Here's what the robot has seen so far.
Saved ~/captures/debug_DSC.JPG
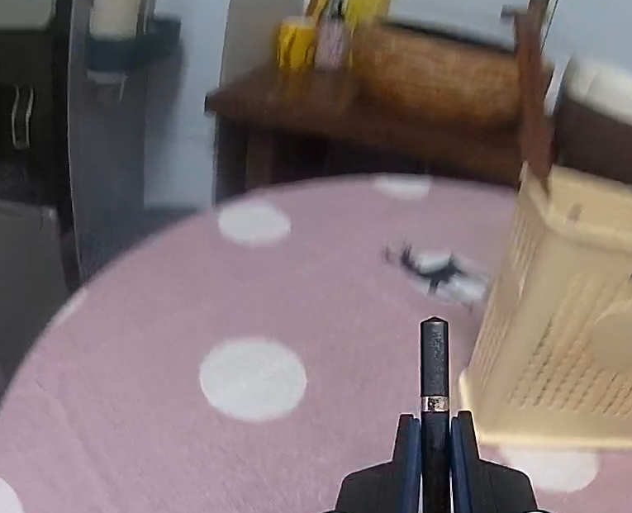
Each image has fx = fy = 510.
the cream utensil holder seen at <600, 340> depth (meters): 0.229
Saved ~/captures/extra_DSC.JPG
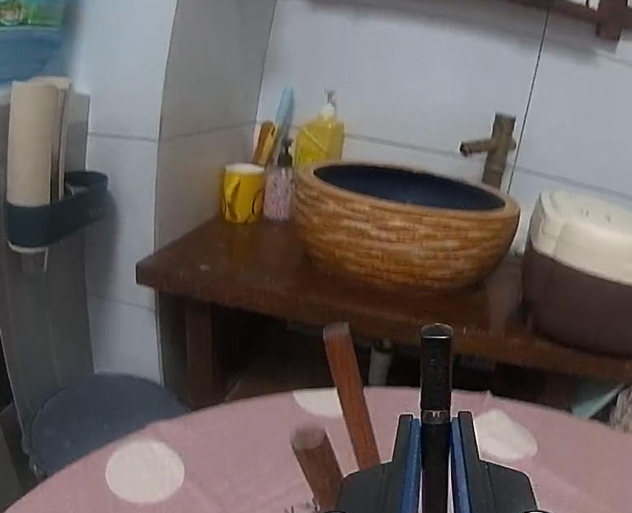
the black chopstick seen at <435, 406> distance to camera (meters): 0.109
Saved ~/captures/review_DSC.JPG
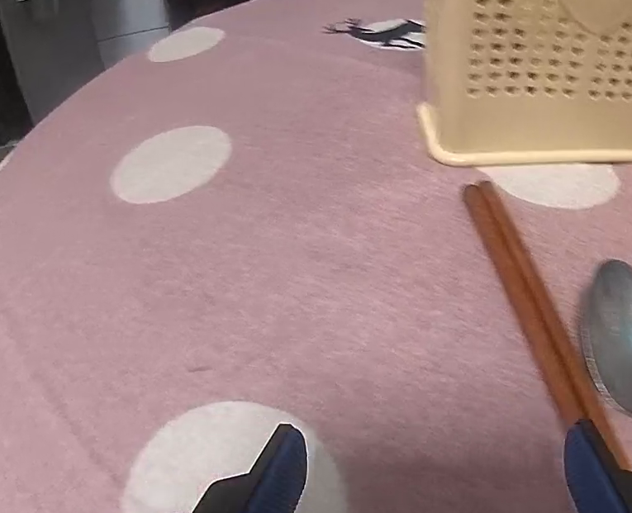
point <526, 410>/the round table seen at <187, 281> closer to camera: point <526, 410>
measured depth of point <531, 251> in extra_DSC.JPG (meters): 0.665
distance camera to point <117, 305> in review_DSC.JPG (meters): 0.195
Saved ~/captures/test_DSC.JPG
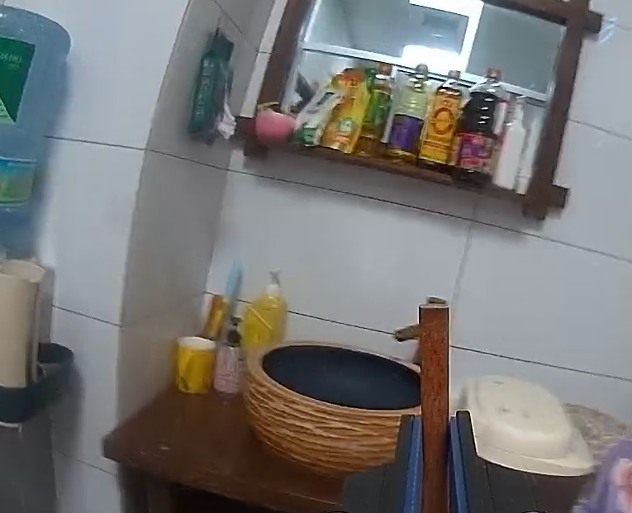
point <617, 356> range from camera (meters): 1.076
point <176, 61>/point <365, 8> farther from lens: point <365, 8>
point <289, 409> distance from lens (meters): 0.777
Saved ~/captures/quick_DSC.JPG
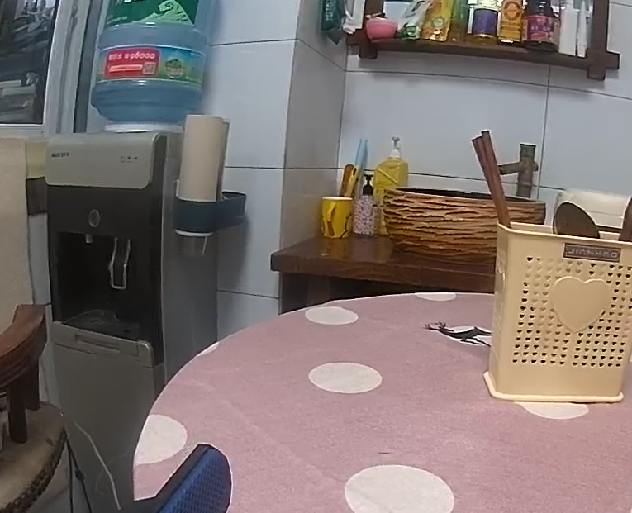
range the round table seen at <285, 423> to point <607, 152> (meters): 1.278
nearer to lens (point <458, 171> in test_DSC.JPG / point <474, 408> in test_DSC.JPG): point <474, 408> in test_DSC.JPG
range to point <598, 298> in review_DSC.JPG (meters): 0.143
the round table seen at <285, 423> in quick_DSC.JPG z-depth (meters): 0.384
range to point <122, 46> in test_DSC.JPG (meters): 0.808
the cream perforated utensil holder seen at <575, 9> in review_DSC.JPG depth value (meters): 0.166
